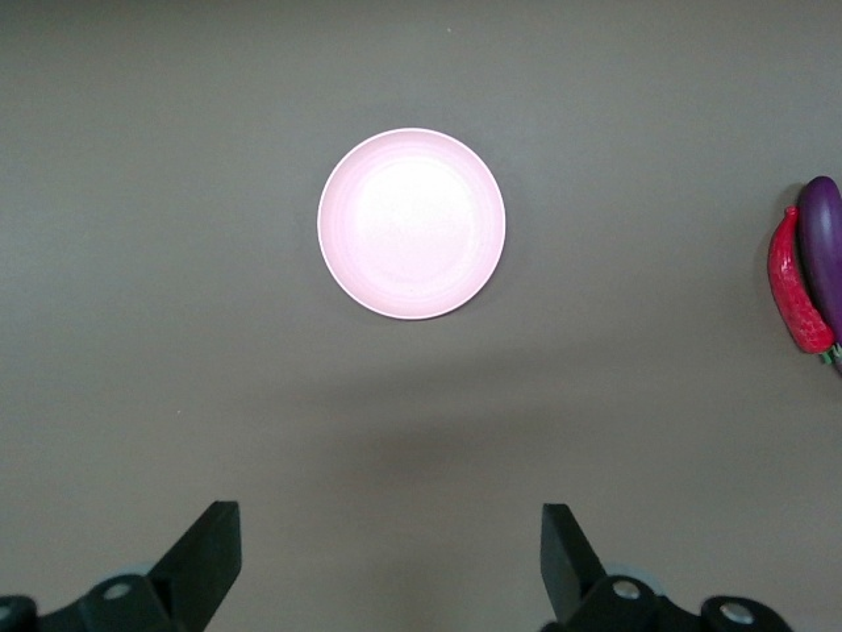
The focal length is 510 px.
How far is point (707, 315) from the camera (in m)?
0.56
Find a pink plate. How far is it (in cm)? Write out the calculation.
Pixel: (413, 224)
Endpoints: (411, 129), (411, 319)
Size in pixels = 319 - 129 = 190 px
Real size: about 19.7 cm
Distance from the camera = focal length * real size / size in pixels = 510 * 19.7 / 190 = 52.9 cm
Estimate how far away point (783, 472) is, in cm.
58.1
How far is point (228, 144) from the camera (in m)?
0.55
